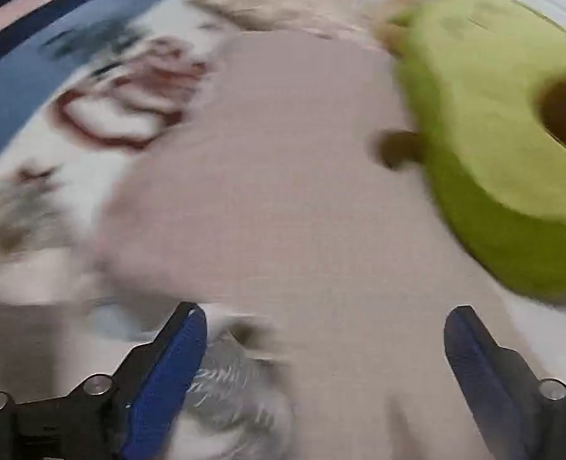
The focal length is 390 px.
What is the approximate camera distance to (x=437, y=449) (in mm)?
133

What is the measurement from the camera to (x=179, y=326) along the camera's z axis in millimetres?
100

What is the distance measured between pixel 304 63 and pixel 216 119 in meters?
0.137

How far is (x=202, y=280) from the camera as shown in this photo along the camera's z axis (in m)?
0.166

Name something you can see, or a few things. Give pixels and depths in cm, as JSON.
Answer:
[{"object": "pink pillow", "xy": [301, 170], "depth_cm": 24.0}]

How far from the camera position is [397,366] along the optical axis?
161 millimetres

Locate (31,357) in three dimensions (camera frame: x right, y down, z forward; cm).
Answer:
(-11.4, 5.8, 14.1)

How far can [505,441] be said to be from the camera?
2.50 inches

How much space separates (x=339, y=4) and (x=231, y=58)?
1.834ft

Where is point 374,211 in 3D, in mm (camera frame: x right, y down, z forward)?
(59, -12, 245)

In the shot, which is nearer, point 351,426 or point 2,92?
point 351,426

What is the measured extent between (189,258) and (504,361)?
138mm

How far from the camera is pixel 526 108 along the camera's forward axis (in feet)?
0.884

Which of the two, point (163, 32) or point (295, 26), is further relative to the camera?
point (295, 26)

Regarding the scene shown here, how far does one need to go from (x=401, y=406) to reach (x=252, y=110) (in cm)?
22.0

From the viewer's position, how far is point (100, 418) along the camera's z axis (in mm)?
67

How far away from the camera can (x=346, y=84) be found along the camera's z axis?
1.131 ft
